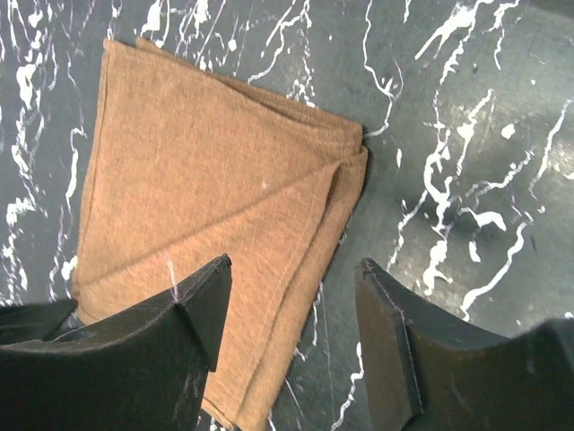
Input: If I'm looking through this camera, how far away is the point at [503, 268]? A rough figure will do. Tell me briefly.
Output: In this image, the depth of the point at [503, 268] is roughly 21 centimeters.
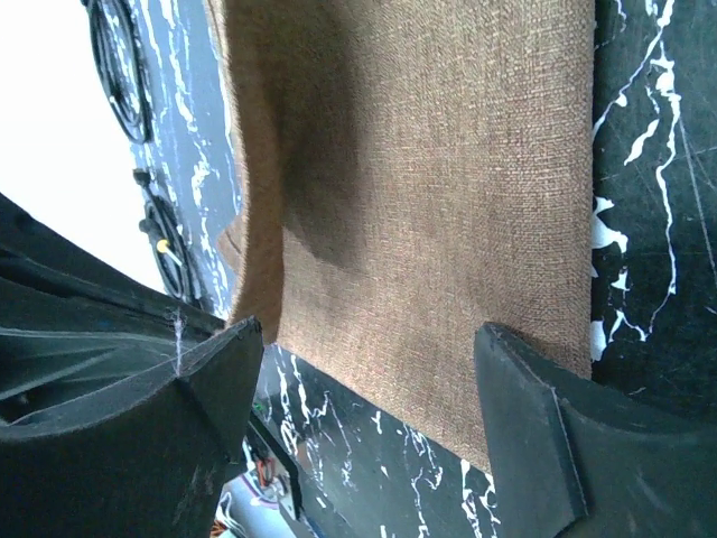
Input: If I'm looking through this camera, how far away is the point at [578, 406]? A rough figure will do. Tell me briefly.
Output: In this image, the depth of the point at [578, 406] is roughly 8 centimeters.
